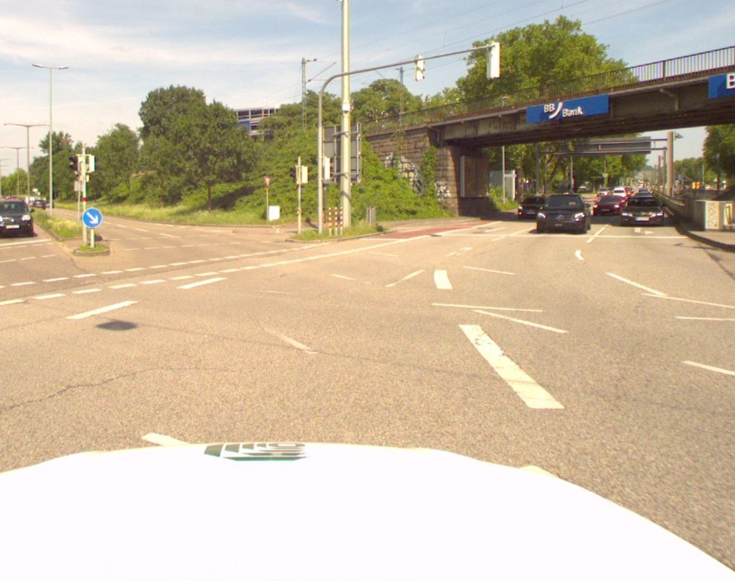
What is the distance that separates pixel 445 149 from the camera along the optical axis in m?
42.3

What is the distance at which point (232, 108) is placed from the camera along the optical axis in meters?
41.7

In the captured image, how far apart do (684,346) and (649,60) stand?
2691 cm

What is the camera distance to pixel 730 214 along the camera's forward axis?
24836mm

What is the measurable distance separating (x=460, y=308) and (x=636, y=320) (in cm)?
208

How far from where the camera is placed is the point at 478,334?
7.46m

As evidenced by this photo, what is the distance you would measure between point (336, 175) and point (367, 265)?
14172 millimetres

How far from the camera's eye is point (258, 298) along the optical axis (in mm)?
9685

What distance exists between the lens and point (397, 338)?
23.5ft

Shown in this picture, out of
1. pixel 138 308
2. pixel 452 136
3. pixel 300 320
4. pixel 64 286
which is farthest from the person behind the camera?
pixel 452 136

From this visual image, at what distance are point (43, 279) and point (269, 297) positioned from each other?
5.56 m

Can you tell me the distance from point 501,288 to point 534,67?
6036 cm

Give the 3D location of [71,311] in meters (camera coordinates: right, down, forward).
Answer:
(-4.37, 0.34, 8.53)

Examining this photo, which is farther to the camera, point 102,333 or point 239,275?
point 239,275

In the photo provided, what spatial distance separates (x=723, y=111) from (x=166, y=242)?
2694 cm

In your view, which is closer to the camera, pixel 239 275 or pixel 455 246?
pixel 239 275

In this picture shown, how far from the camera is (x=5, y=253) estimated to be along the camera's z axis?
56.9 feet

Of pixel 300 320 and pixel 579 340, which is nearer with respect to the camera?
pixel 579 340

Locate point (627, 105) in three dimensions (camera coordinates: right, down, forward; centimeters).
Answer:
(1222, -902, 3230)

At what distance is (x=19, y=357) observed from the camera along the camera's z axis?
19.3 feet

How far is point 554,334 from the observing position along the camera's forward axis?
7.57m

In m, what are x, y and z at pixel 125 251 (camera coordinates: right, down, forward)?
(-7.59, -1.14, 18.21)

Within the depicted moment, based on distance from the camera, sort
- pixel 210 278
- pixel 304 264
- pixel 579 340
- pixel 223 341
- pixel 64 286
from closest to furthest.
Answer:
1. pixel 223 341
2. pixel 579 340
3. pixel 64 286
4. pixel 210 278
5. pixel 304 264
